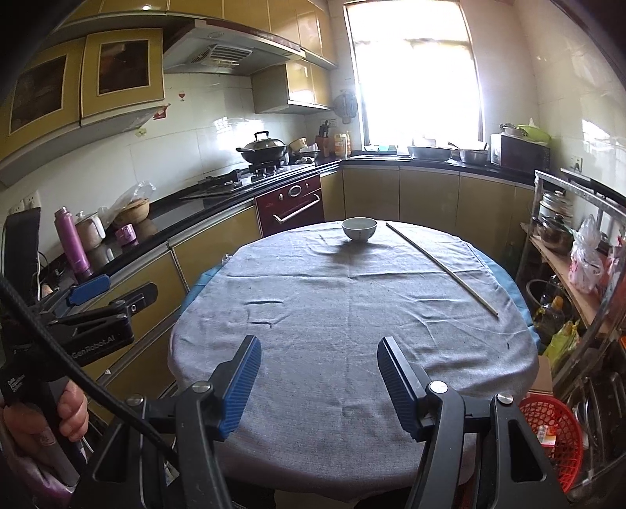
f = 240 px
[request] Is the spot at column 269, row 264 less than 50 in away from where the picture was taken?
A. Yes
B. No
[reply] A
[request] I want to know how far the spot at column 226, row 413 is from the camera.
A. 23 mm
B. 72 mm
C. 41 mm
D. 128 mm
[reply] B
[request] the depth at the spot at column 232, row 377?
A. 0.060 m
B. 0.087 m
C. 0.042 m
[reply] B
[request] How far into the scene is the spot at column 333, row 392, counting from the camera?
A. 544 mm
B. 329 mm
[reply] B
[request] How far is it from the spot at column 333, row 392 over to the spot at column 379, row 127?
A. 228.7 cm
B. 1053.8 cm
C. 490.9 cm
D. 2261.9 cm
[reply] A
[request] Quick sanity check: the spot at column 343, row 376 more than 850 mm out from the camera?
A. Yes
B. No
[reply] B
